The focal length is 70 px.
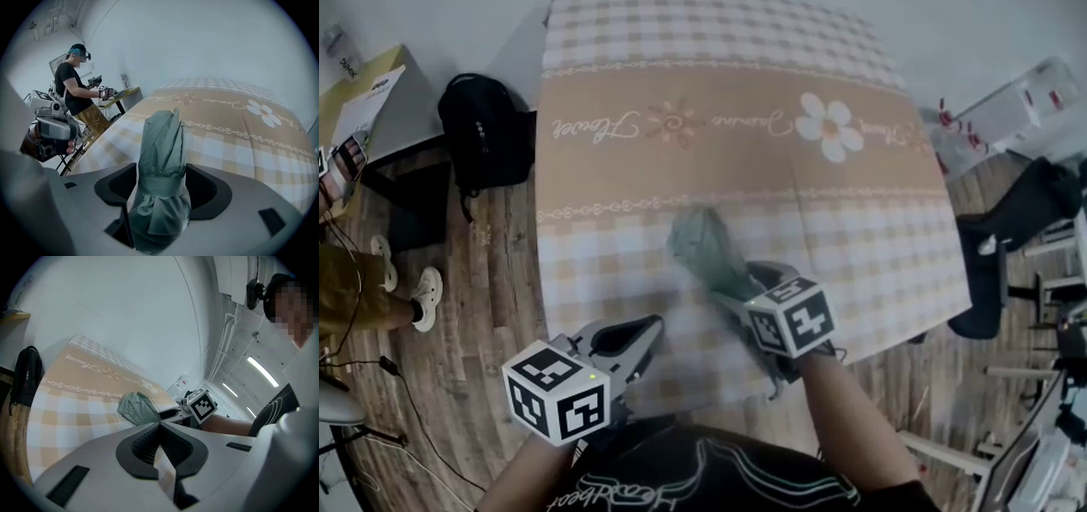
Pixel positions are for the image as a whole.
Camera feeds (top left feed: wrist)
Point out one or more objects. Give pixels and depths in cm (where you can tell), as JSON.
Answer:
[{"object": "person", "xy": [75, 84]}, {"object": "umbrella", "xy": [162, 150], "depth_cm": 8.8}]

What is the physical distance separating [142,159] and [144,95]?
4.053ft

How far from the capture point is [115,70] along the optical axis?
1074 mm

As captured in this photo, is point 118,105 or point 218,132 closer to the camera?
point 218,132

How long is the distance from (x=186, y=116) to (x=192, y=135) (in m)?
0.076

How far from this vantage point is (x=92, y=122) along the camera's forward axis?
0.793 m

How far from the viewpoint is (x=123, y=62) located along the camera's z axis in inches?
35.60

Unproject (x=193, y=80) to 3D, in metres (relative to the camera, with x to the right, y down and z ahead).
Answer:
(0.285, -0.389, 0.536)

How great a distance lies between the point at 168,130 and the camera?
3.95 inches

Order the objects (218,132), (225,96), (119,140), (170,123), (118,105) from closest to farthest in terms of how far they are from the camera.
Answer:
(170,123) < (218,132) < (119,140) < (225,96) < (118,105)

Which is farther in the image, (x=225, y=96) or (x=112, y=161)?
(x=225, y=96)

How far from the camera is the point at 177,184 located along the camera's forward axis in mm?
82

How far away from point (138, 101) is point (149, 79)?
1.692 feet

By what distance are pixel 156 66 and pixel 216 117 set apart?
0.928 meters

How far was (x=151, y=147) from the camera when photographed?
0.307 ft

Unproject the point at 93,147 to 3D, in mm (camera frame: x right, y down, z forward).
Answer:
(-254, 77, 232)

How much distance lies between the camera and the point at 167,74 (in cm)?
77.6

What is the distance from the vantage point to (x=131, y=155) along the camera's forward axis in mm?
173
